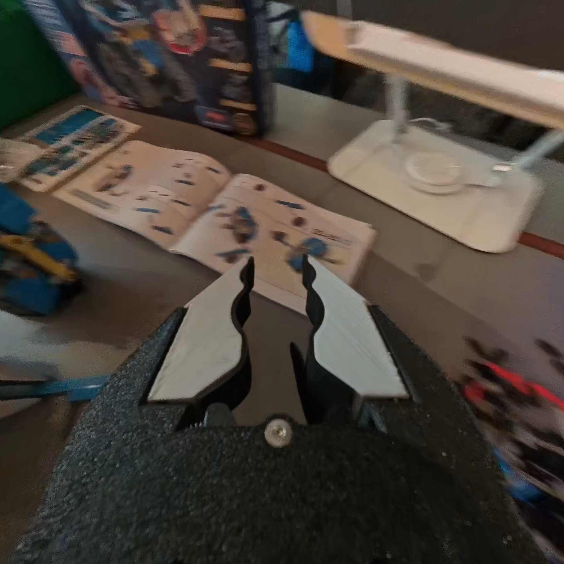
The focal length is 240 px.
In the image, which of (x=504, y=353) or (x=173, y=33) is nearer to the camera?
(x=504, y=353)

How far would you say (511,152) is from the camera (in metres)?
0.327

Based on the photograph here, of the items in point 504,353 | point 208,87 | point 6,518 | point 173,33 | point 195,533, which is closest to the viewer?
point 195,533

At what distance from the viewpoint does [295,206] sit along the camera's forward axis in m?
0.273

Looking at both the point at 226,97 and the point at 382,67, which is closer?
the point at 382,67

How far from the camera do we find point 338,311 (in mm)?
91

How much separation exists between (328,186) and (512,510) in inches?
11.97

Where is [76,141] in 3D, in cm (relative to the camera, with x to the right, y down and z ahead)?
(-30.2, -20.6, 34.7)

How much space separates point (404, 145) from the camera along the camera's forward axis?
327 millimetres

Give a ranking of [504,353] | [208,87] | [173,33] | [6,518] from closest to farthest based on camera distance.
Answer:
[6,518] → [504,353] → [173,33] → [208,87]

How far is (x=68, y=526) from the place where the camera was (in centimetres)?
4.0

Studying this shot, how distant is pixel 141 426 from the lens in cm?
5.6

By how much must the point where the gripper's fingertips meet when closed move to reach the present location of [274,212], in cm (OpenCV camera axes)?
(-0.8, -6.3, 11.3)

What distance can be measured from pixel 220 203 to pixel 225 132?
16.9 centimetres

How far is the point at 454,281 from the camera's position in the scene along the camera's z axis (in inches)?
9.20

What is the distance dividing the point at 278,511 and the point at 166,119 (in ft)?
1.583

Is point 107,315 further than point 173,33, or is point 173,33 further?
point 173,33

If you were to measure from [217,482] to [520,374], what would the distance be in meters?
0.256

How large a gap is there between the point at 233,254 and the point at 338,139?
25.0cm

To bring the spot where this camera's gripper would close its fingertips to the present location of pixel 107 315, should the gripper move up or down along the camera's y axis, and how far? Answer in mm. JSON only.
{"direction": "down", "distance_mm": 46}

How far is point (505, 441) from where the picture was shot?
6.57 inches

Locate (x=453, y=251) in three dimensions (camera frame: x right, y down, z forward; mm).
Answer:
(182, -32, 251)

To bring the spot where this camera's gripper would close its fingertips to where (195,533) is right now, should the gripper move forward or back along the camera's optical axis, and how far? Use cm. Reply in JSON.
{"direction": "back", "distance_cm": 11.3}

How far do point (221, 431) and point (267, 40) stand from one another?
1.254 ft

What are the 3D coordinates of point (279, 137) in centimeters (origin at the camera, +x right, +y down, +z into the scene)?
(-0.4, -21.4, 35.1)

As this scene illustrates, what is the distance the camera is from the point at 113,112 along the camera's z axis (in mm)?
385

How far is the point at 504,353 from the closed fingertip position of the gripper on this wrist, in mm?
209
